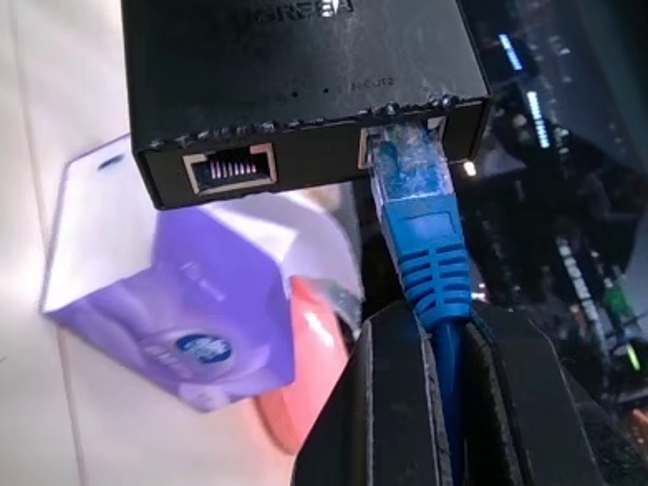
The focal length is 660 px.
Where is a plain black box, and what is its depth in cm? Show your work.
Position in the image: (295, 30)
Endpoints: (128, 77), (464, 24)
Size in pixels = sqrt((464 - 128)^2 + (77 - 24)^2) = 340 px
Physical size ≈ 6.0 cm
Depth = focal length * physical size / size in pixels = 660 * 6.0 / 340 = 11.6 cm
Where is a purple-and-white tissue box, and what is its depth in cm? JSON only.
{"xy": [179, 304], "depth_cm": 30.5}
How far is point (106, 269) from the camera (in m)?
0.29
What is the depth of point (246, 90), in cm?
11.0
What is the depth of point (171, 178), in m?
0.11
